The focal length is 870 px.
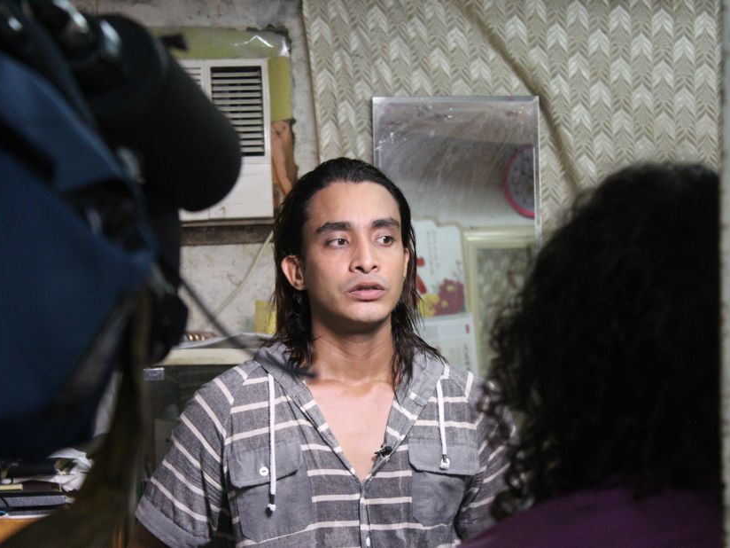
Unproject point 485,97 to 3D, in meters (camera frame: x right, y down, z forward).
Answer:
(0.41, -0.61, 3.03)

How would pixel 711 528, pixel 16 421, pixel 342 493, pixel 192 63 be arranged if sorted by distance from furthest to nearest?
pixel 192 63, pixel 342 493, pixel 711 528, pixel 16 421

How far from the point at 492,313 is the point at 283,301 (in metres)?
1.10

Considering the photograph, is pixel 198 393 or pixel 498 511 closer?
pixel 498 511

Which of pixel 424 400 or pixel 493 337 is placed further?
pixel 424 400

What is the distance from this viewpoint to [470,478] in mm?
1741

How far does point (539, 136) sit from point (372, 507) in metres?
1.79

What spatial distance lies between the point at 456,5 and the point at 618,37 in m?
0.59

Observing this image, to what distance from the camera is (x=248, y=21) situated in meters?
3.00

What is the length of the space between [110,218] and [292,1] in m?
2.61

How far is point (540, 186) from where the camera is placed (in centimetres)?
306

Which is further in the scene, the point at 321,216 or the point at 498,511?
the point at 321,216

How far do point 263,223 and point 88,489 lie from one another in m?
2.31

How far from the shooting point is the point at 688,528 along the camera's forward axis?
0.78 m

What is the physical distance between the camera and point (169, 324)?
707 millimetres

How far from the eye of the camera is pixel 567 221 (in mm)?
938

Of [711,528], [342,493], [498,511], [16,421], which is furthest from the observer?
[342,493]

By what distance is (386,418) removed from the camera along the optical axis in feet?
5.79

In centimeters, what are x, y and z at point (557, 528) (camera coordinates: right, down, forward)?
(18, 24, 82)

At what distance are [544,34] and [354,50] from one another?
67 cm

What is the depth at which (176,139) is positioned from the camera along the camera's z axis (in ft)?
2.14

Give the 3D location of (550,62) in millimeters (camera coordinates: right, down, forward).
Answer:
(644, -734, 3050)

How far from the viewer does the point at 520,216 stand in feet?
10.1
